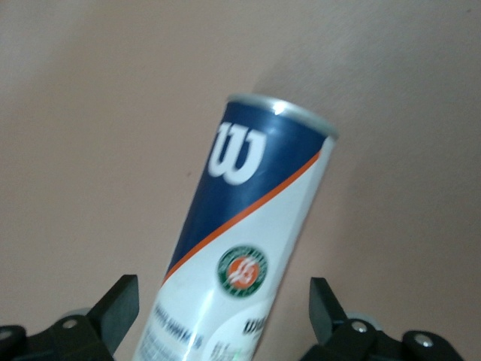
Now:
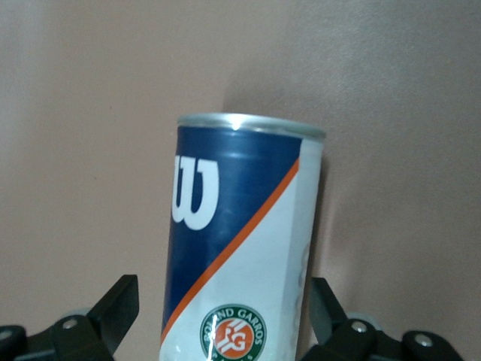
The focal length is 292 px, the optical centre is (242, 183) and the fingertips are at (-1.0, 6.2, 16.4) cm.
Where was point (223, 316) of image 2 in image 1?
[240, 253]
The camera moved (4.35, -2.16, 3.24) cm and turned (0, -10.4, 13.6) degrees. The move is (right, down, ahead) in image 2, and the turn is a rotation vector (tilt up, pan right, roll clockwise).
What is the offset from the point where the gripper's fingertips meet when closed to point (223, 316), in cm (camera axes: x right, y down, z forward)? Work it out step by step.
Same point in image 1: (240, 253)
Lens distortion: small
With the camera's turn undone = (240, 253) rotated by (0, 10.4, -13.6) degrees = (310, 247)
Parallax in x = 310 − 223 = 87 px
Pixels from centre = 310 − 242 = 68 px
Depth = (focal length × move right − pixels from centre × move ahead) ÷ parallax = (292 × 4.35 − 68 × 3.24) ÷ 87 = (1270.2 − 220.32) ÷ 87 = 1049.88 ÷ 87 = 12.1 cm
Right of the camera = (x − centre x) × depth ÷ focal length = (223 − 242) × 12.1 ÷ 292 = -0.8 cm
Down from the camera = (y − centre y) × depth ÷ focal length = (316 − 183) × 12.1 ÷ 292 = 5.5 cm
From the fingertips = (right, down, depth) − fingertips = (-0.8, 5.5, 12.1) − (-1.0, 6.2, 16.4) = (0.2, -0.7, -4.3) cm
Between the fingers? maybe
